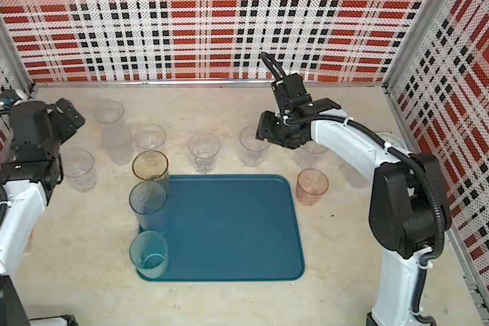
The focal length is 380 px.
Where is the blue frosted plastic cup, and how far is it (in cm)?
(148, 198), 89.3 cm
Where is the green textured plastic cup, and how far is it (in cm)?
(149, 252), 87.1 cm
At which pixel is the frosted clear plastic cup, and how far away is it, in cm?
(117, 138), 99.0 cm
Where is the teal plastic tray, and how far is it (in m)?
(250, 229), 0.916 m
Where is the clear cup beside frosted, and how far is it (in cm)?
(146, 136), 106.9 cm
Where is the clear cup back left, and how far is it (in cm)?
(109, 112), 112.0 cm
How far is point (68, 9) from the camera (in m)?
1.063
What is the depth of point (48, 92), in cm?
122.3
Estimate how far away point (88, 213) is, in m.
0.961
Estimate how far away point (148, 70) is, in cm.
126.8
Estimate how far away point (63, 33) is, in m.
1.131
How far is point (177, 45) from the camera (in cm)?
118.7
